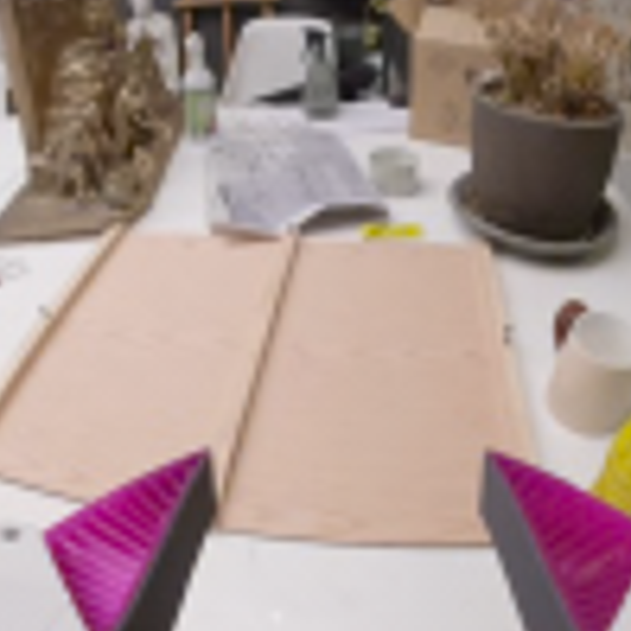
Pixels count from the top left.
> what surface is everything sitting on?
a white tabletop
> Find the depth of the white table at (372, 595). Measure in inches. No need to be exact. Use a full sentence.
The range from the camera to the white table at (372, 595) is 16 inches.
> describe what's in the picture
A gripper with magenta fingers faces a flat, light wooden tray or board with a divider, with a potted dry plant, a mug, papers and bottles around it.
> Give the 3D distance separating pixel (462, 258) and the white chair at (277, 60). Measure in inches. No need to be exact. Use a full sentence.
Pixel (462, 258) and the white chair at (277, 60) sit about 62 inches from each other.
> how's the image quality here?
It's blurry and low-res, but brightly lit.
> How far is the white chair at (277, 60) from me, looking through this camera (inches)? No need to be exact. Use a full sentence.
The camera sees the white chair at (277, 60) at a depth of 78 inches.
> Roughly how far is the small white cup at (589, 366) from the dark pot at (551, 149) in the actual scene (inches)? No need to be exact. Use a full sentence.
Measured point to point, the small white cup at (589, 366) and the dark pot at (551, 149) are 13 inches apart.
